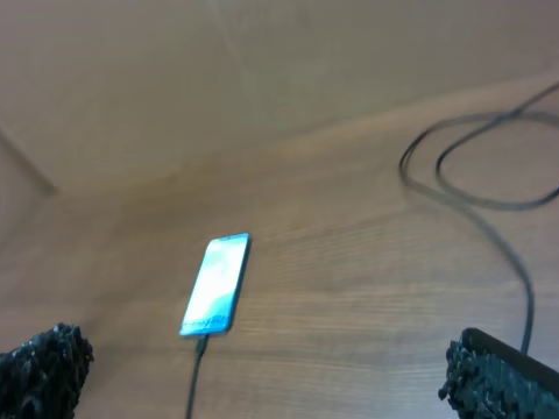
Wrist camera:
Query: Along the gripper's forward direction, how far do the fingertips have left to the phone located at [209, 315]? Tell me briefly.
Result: About 317 mm along the axis.
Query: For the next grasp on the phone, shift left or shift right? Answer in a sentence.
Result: The answer is left.
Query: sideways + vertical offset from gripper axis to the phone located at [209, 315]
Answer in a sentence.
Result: It's 87 mm to the left and 261 mm down.
